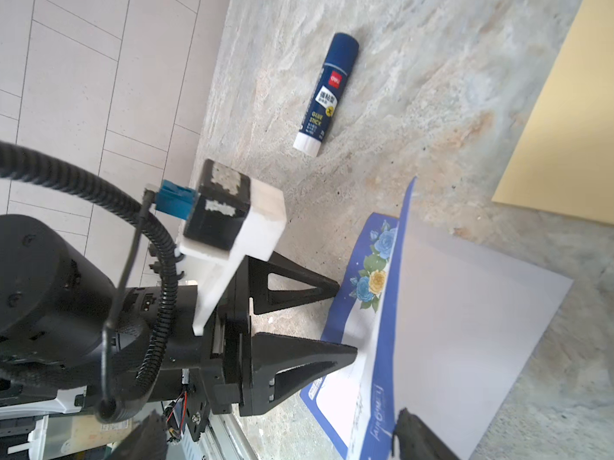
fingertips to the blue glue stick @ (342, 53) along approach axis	9.7 in
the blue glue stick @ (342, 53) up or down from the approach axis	Up
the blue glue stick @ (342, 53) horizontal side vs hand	Right
